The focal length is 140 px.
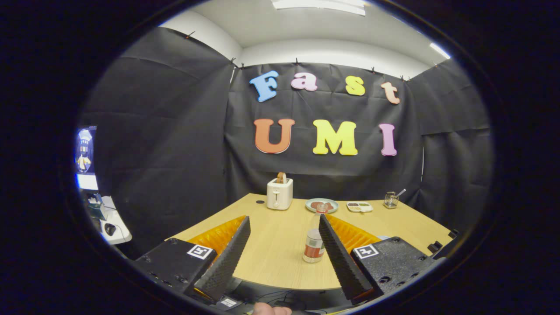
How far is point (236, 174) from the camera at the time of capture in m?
1.080

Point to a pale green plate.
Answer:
[313, 205]

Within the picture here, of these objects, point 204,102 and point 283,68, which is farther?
point 283,68

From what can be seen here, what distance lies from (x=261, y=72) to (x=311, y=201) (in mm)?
1363

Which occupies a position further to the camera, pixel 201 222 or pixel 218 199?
pixel 218 199

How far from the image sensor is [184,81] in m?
0.655

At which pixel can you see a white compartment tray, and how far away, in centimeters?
(359,206), 76.9 centimeters

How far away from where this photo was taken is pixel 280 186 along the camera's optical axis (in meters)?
0.746

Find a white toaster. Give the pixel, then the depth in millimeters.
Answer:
(279, 194), 750 millimeters

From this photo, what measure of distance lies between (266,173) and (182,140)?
658 millimetres

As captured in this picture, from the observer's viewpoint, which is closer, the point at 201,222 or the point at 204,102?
the point at 201,222

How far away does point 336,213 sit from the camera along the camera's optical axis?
0.708 m

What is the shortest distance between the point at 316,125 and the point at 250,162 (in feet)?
1.984

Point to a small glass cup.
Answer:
[390,200]

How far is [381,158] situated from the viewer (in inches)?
38.64

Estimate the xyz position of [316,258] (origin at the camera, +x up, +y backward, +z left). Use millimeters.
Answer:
(-318, -317, -95)

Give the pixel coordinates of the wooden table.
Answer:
(271, 249)

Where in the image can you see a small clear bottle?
(313, 247)

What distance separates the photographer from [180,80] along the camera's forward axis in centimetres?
62.0

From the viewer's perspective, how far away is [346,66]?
3.403 ft

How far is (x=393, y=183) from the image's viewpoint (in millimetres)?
965

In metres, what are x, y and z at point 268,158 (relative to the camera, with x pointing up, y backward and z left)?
(0.041, -1.066, 0.111)

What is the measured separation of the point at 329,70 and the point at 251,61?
857mm
